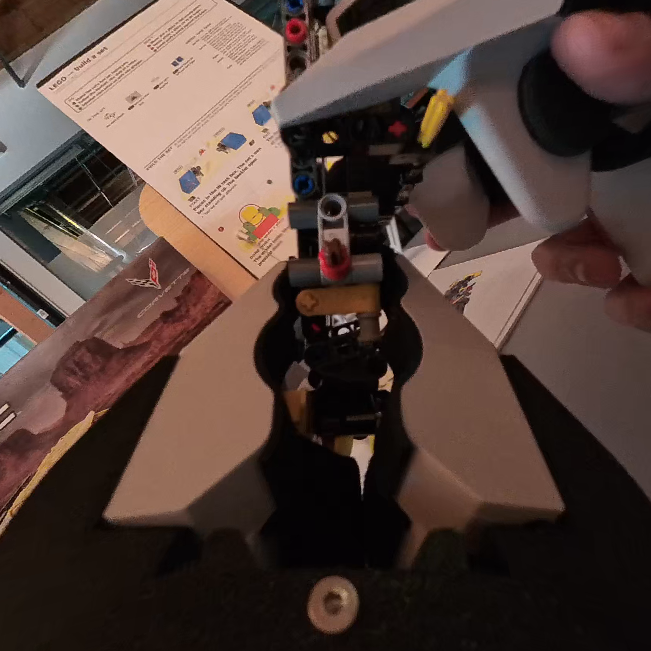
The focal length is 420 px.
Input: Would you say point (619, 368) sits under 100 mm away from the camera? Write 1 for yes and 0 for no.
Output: 0
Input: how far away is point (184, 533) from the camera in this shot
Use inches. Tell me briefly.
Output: In this image, the depth of point (184, 533) is roughly 2.5 in.
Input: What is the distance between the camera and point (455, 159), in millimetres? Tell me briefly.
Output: The distance from the camera to point (455, 159) is 165 mm.
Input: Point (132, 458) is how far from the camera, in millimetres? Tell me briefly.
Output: Seen from the camera, point (132, 458) lies at a depth of 73 mm.
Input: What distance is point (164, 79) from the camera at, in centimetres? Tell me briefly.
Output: From where the picture was taken, point (164, 79) is about 56.9 cm away.
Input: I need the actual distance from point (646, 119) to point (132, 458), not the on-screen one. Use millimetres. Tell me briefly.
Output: Measured point to point, point (646, 119) and point (132, 458) are 133 mm apart.
